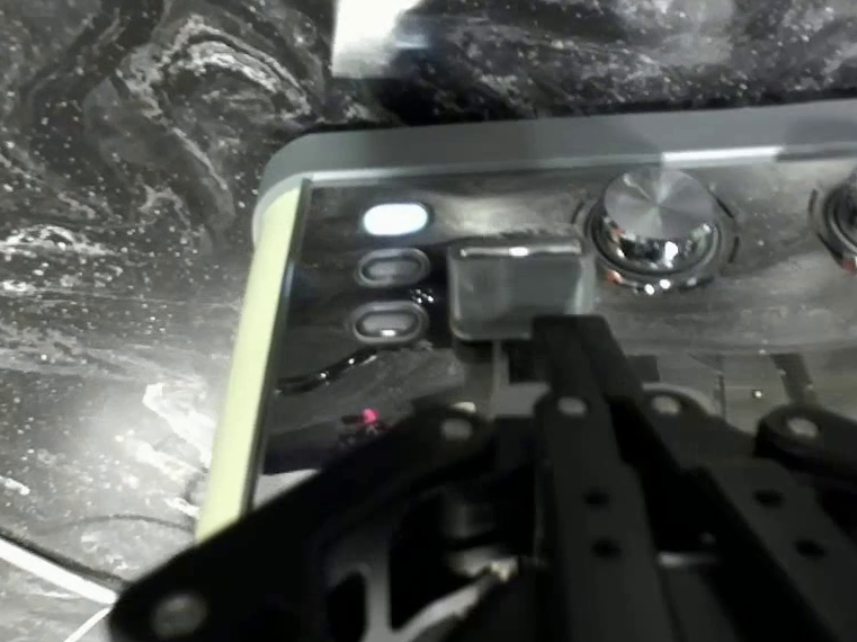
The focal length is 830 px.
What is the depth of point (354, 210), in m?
0.217
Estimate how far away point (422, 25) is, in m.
0.220
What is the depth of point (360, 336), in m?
0.191
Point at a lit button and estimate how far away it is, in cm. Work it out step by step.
Location: (396, 220)
Edges: (360, 222), (429, 217)
Apparent size = √((429 - 360)² + (222 - 217)²) = 69 px
True size ≈ 1.8 cm
Depth = focal length × true size / apparent size = 830 × 1.8 / 69 = 21.7 cm
